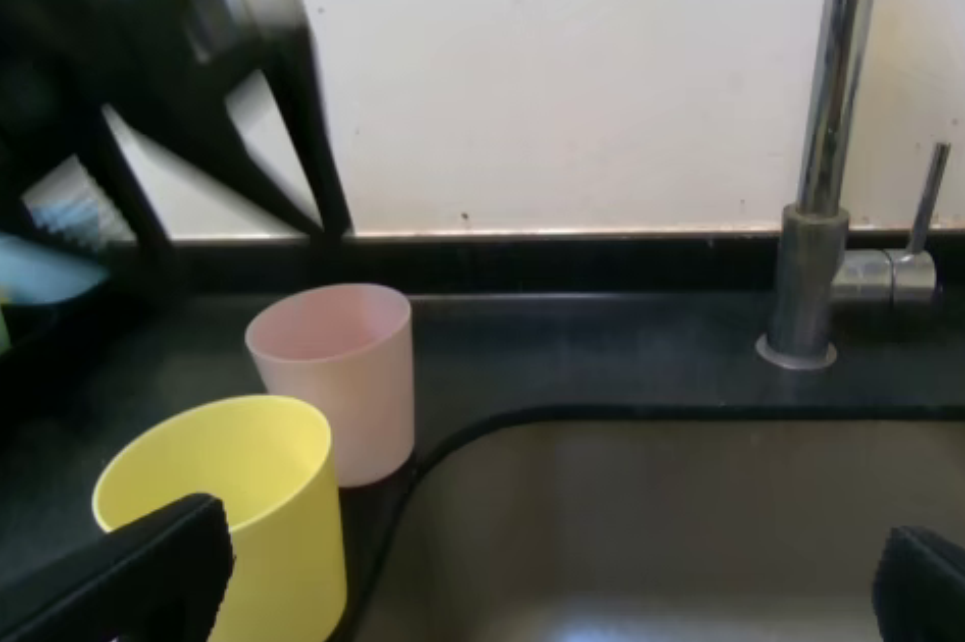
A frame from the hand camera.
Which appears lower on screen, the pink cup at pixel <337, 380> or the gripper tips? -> the gripper tips
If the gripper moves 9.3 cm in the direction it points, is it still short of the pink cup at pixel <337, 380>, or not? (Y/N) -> Y
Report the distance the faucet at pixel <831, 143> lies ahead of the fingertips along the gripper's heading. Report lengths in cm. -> 28.7 cm
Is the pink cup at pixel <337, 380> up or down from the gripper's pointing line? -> down
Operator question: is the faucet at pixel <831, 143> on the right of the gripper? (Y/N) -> Y
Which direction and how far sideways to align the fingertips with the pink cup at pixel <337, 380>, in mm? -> left: 99 mm
